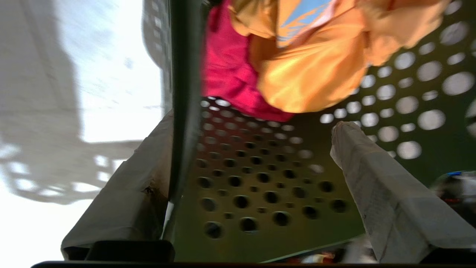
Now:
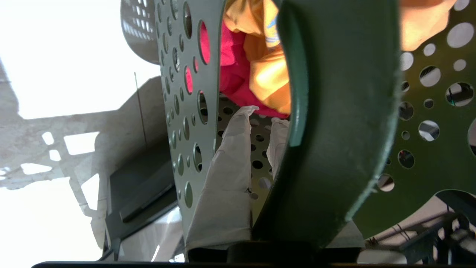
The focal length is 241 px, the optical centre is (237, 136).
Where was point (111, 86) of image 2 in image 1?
[159, 115]
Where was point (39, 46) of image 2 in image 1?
[102, 76]
